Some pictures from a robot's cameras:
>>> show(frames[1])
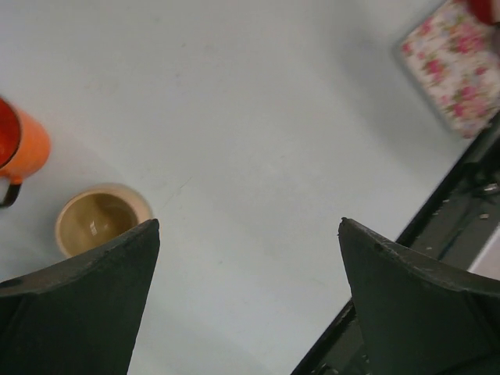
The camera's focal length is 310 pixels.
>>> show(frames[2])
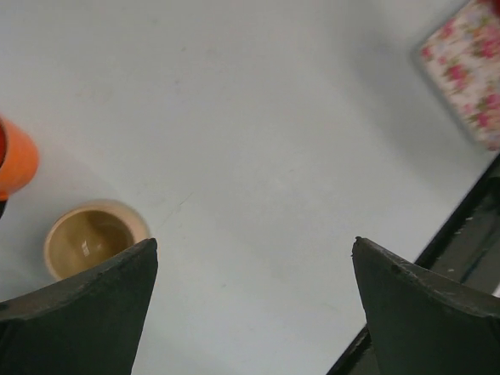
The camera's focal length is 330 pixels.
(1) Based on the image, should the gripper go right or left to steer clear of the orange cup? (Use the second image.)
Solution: Right.
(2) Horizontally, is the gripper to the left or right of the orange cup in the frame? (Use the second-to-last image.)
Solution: Right.
